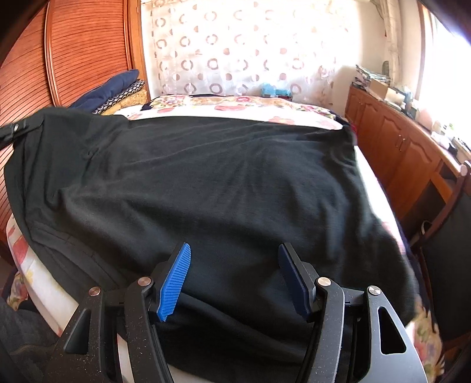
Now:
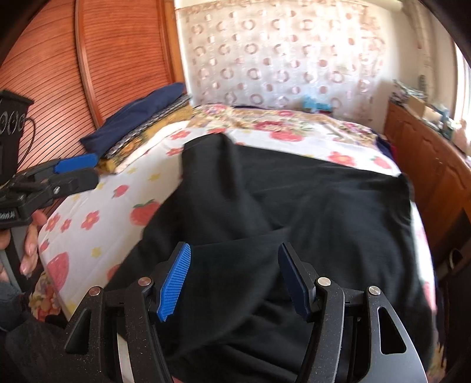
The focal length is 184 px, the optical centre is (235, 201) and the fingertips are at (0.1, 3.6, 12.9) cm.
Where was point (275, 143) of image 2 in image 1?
[218, 112]
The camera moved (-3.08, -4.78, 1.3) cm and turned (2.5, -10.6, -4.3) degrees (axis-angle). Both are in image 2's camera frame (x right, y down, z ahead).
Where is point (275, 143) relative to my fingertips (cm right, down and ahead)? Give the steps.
In image 1: (218, 112)
Lens distortion: too large to triangulate
Depth by eye ≈ 30.6 cm
Right of the camera ≈ 7.1 cm
Down from the camera ≈ -10.3 cm
From the fingertips = (right, down, depth) - fingertips = (7.1, -10.3, 30.6) - (0.1, 3.6, 12.9) = (7.0, -13.9, 17.7) cm
If I closed now, would that point be between the fingertips? no
